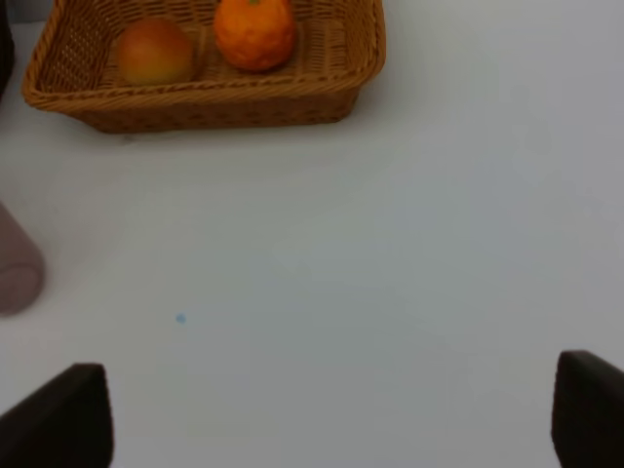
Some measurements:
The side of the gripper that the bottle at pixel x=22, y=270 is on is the left.
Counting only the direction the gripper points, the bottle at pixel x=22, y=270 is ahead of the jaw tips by 27.7 cm.
